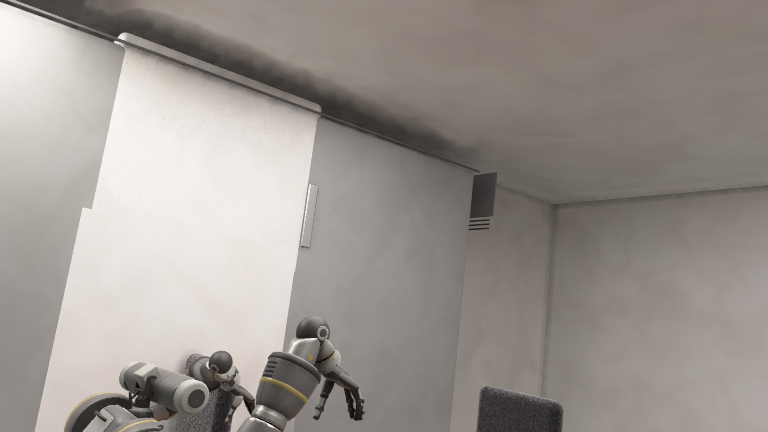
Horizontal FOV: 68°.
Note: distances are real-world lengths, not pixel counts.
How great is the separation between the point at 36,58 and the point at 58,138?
12.73 inches

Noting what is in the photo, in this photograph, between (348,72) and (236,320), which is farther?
(348,72)

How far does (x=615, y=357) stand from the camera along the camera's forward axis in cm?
453.8

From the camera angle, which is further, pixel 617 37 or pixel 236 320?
pixel 236 320

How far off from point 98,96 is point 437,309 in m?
2.201

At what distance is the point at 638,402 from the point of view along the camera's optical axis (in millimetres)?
4328

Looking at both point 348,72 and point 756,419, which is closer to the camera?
point 348,72

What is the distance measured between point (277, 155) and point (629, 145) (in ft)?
6.994

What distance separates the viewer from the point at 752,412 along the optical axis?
3.743 m

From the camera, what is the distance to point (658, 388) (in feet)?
13.893

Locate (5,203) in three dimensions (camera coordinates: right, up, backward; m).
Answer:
(-1.444, 0.048, -2.172)

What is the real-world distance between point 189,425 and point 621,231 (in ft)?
12.191

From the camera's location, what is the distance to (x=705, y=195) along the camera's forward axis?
424.9cm

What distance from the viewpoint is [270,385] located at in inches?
44.17

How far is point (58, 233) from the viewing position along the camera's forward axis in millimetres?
2277

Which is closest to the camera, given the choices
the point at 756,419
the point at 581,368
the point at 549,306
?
the point at 756,419

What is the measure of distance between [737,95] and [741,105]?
131mm

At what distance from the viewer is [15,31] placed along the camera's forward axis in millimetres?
2227

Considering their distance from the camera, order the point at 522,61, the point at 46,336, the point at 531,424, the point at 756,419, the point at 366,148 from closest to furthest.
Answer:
the point at 46,336 → the point at 531,424 → the point at 522,61 → the point at 366,148 → the point at 756,419

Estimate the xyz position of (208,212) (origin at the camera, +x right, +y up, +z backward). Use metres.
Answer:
(-0.822, 0.016, -2.667)

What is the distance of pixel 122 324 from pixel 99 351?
5.29 inches

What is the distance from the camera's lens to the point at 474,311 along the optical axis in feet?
14.865

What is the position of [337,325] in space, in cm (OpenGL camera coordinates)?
(-25.1, -59.2, -307.6)
